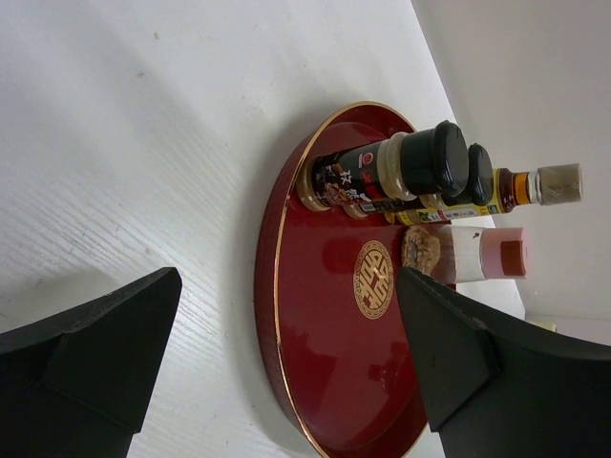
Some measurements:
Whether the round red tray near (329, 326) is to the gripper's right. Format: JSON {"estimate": true}
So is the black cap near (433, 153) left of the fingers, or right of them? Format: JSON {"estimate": "right"}
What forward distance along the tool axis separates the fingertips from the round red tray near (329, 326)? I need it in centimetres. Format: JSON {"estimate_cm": 4.3}
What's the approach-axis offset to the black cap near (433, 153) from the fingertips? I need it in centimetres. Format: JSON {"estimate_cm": 7.5}
